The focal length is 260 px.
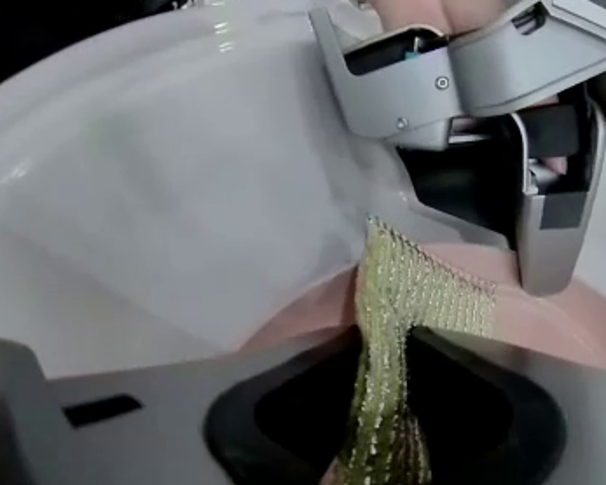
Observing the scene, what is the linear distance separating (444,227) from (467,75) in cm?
10.9

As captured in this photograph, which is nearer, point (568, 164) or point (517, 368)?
point (517, 368)

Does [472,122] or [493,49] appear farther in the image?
[472,122]

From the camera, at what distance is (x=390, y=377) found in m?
0.08

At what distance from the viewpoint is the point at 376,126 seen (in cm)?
11.1

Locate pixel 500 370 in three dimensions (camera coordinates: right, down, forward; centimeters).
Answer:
(4.0, 3.1, 4.5)

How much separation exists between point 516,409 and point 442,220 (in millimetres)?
148

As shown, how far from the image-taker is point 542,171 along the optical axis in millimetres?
83

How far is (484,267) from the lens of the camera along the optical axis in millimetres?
123

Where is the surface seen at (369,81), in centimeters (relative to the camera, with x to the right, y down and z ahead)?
(2.6, -7.2, 10.1)

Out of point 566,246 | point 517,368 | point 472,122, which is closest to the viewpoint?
point 517,368

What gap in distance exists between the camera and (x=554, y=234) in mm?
89

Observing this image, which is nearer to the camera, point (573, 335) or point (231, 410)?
point (231, 410)

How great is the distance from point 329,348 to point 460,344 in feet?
0.12

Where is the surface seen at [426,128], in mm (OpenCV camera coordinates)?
(54, -52, 102)

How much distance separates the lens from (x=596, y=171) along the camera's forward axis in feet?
0.21

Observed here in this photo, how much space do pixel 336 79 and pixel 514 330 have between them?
16.6 centimetres

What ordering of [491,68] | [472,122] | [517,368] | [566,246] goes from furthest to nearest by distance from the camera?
[472,122]
[566,246]
[491,68]
[517,368]

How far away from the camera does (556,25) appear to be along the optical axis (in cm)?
4.3

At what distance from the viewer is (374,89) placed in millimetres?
102

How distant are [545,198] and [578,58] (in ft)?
0.21

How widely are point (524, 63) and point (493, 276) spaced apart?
0.11 metres

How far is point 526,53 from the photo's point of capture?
55 mm
